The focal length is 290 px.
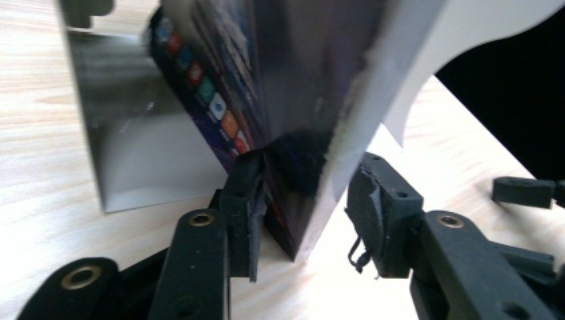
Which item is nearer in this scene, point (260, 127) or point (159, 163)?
point (260, 127)

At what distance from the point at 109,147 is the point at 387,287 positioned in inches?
6.80

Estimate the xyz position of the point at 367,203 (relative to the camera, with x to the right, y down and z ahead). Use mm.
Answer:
(25, 13, 87)

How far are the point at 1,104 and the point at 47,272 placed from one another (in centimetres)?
9.3

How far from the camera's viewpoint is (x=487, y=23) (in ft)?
0.611

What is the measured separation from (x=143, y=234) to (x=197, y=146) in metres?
0.061

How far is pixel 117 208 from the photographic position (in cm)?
13.5

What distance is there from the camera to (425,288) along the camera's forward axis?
0.069 metres

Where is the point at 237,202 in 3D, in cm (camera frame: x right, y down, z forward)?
(-1.1, 1.1, 7.4)

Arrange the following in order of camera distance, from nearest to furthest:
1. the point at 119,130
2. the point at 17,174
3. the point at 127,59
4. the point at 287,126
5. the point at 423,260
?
1. the point at 423,260
2. the point at 287,126
3. the point at 17,174
4. the point at 119,130
5. the point at 127,59

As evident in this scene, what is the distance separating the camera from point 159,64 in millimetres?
198

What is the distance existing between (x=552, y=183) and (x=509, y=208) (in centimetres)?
4.4

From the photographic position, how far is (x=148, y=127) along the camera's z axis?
16.9 centimetres

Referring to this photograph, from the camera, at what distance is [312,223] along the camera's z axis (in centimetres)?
11.3

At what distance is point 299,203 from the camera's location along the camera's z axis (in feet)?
0.371

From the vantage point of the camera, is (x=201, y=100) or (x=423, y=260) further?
(x=201, y=100)

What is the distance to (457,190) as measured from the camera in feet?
0.832
